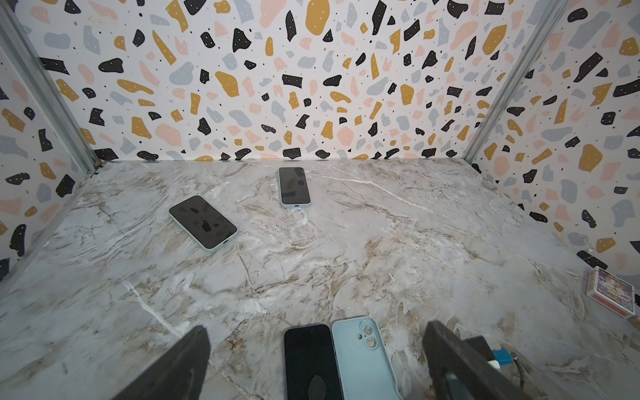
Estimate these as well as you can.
Verify: the spot at <403, 298> has smaller depth from the camera than the spot at <382, 186>. yes
Which has the larger depth value, the spot at <472, 21> or the spot at <452, 132>? the spot at <452, 132>
How far is the spot at <448, 32> from where the picture was taken (mm)? about 585 millimetres
